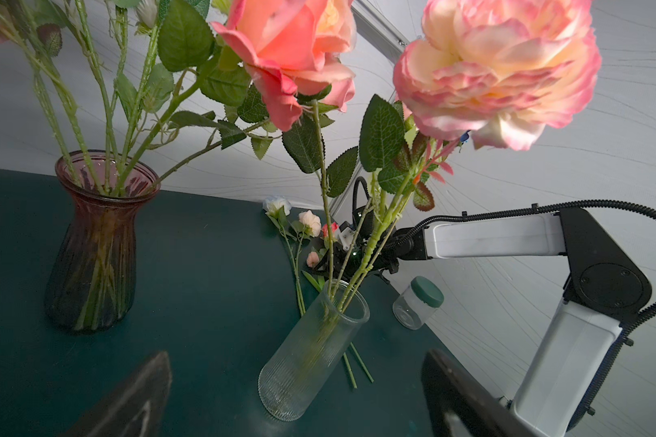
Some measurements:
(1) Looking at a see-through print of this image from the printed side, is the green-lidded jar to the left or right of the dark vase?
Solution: right
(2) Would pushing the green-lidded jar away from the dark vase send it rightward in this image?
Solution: yes
